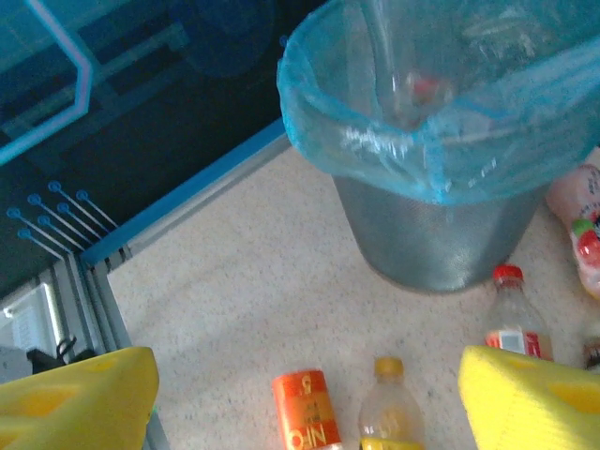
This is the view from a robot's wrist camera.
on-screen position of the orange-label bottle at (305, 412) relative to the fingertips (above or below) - below
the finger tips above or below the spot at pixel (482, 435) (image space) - above
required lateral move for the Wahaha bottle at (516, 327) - right
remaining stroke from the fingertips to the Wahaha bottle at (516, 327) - 21 centimeters
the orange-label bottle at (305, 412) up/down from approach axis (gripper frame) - down by 25 centimeters
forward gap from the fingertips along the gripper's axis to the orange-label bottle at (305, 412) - 18 centimeters
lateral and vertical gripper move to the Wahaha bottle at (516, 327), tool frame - right by 21 centimeters, down by 18 centimeters
